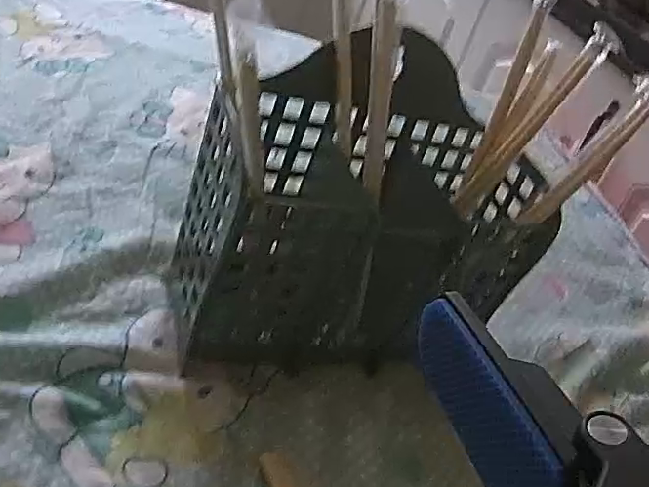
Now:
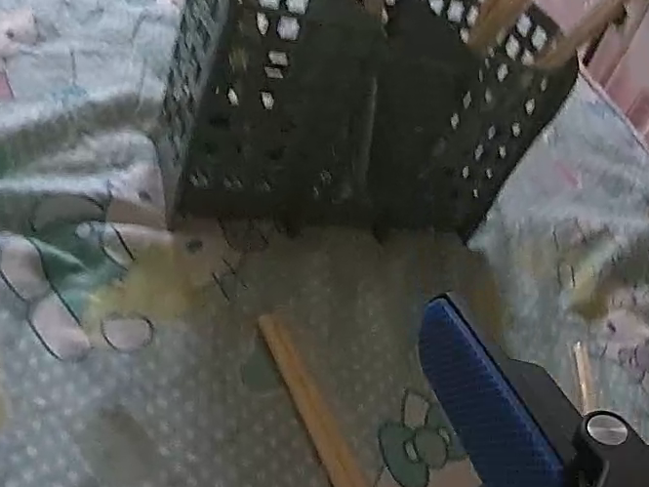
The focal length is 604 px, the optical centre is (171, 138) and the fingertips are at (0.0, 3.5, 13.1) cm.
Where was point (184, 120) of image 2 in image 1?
[197, 282]
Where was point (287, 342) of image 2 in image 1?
[284, 477]
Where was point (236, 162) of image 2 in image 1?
[243, 318]
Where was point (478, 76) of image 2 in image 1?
[467, 233]
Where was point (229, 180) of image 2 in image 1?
[236, 332]
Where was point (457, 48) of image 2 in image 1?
[446, 212]
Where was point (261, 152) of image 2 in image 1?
[266, 311]
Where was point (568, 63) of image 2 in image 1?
[551, 218]
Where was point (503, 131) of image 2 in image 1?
[488, 275]
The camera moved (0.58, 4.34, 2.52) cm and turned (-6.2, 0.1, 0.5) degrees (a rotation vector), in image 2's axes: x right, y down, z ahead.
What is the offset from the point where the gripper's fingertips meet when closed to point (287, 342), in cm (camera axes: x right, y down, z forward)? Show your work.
Same point in image 1: (284, 477)
Lens distortion: too large to triangulate
Estimated depth ≈ 21.7 cm
Right of the camera ≈ 4.4 cm
Down from the camera ≈ 7.8 cm
From the fingertips = (right, down, depth) - fingertips = (4.4, 7.8, 21.7) - (0.0, 3.5, 13.1) = (4.4, 4.3, 8.6) cm
Between the fingers? no
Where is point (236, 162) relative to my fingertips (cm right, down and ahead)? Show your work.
Same point in image 1: (243, 318)
Lens distortion: too large to triangulate
Estimated depth ≈ 24.5 cm
Right of the camera = (x - centre x) · depth / focal length = (236 - 171) · 24.5 / 604 = 2.6 cm
Down from the camera = (y - centre y) · depth / focal length = (162 - 138) · 24.5 / 604 = 1.0 cm
From the fingertips = (right, down, depth) - fingertips = (2.6, 1.0, 24.5) - (0.0, 3.5, 13.1) = (2.6, -2.5, 11.4) cm
Between the fingers? no
